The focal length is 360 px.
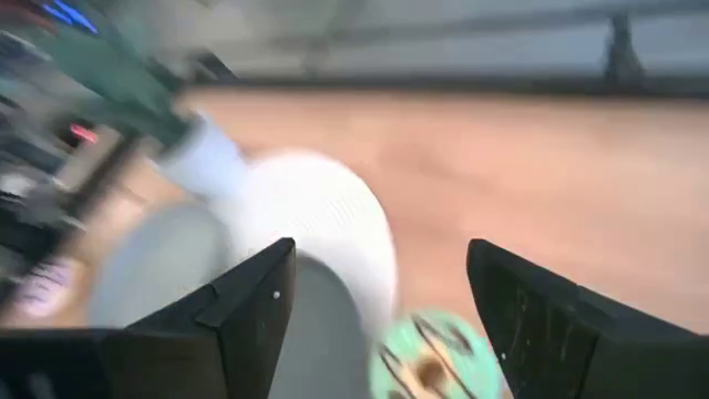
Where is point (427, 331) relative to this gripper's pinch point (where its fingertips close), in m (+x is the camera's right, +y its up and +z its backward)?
(0.042, -0.074, -0.145)

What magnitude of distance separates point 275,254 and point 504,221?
0.222m

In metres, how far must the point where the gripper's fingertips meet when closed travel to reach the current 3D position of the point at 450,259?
0.177

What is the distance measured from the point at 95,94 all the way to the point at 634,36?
502mm

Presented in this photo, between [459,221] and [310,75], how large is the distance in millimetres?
304

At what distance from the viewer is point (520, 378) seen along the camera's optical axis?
8.1 cm

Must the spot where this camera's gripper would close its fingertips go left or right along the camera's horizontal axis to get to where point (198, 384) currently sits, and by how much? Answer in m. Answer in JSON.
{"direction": "left", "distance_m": 0.033}

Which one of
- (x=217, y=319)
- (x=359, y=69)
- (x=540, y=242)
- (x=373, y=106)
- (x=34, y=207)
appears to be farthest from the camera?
(x=34, y=207)

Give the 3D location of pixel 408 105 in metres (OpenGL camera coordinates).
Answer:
(0.057, 0.099, -0.373)

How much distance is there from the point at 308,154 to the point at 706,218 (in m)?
0.330

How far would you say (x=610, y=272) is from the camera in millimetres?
224

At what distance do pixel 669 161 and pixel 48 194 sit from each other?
0.813 meters

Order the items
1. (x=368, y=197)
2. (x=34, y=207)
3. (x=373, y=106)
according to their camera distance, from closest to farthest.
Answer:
(x=368, y=197)
(x=373, y=106)
(x=34, y=207)

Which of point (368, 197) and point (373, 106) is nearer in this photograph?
point (368, 197)

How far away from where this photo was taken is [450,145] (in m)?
0.325

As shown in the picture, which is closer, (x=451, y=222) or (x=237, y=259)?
(x=451, y=222)

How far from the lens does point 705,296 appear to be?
204 mm

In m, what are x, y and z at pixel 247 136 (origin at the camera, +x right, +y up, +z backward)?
(-0.139, 0.084, -0.472)

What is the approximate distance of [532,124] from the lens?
0.984 ft

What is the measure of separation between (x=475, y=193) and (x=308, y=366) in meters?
0.192

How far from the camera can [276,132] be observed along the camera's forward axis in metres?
0.450

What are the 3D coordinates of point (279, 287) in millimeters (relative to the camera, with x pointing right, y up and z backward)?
(-18, -21, -88)

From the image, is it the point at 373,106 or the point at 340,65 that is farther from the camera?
the point at 340,65

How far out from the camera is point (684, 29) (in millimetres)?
288

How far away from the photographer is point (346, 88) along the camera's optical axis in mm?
433

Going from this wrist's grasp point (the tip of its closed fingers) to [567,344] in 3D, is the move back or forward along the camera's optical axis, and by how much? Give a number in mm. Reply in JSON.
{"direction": "back", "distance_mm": 44}

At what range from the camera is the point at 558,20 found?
343 mm
